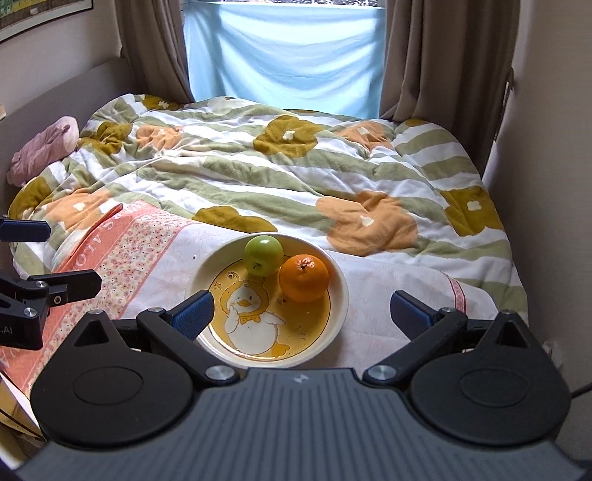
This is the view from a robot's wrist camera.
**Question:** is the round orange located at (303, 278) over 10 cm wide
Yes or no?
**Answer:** no

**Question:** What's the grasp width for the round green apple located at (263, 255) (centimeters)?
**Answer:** Looks like 5.3 cm.

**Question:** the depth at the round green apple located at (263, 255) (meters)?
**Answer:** Its depth is about 0.344 m.

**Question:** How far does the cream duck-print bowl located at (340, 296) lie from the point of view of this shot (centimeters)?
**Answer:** That's 32.4 cm.

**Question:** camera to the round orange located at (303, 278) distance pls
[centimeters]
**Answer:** Close to 31.5 cm.

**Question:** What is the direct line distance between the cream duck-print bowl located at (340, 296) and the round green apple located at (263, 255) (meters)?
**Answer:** Looks like 0.108 m.

